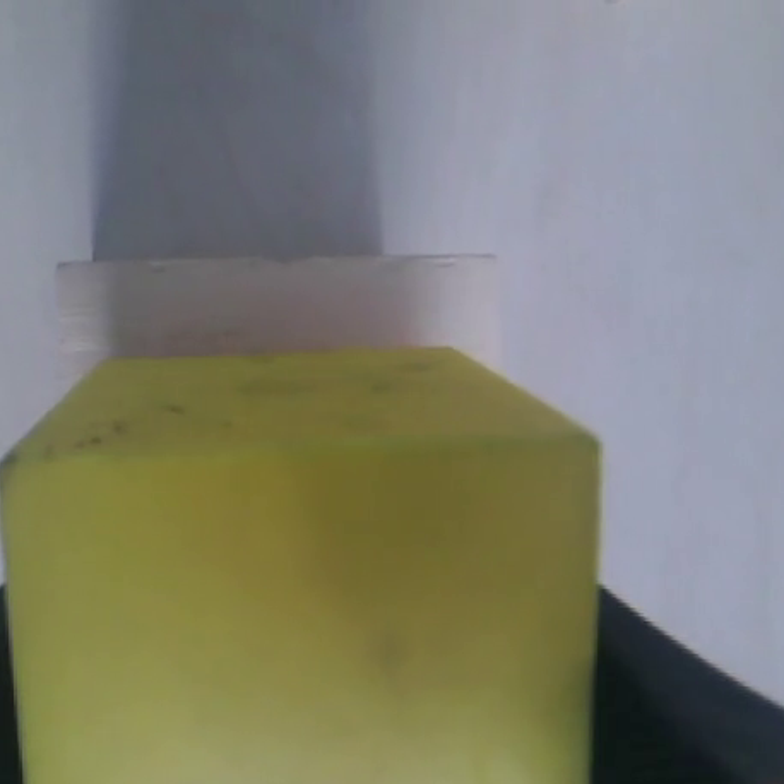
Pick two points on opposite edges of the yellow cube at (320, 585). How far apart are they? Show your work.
Physical size ≈ 5.6 cm
Endpoints: (7, 585), (594, 585)
Size in pixels = 594 − 7 = 587 px
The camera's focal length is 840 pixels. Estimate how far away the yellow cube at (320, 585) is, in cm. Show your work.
Depth = focal length × physical size / size in pixels = 840 × 5.6 / 587 = 8.0 cm
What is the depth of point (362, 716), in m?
0.078
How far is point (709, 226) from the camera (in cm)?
25.3
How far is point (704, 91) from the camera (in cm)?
24.8
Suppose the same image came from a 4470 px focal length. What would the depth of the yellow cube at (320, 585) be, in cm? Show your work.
Depth = focal length × physical size / size in pixels = 4470 × 5.6 / 587 = 42.6 cm
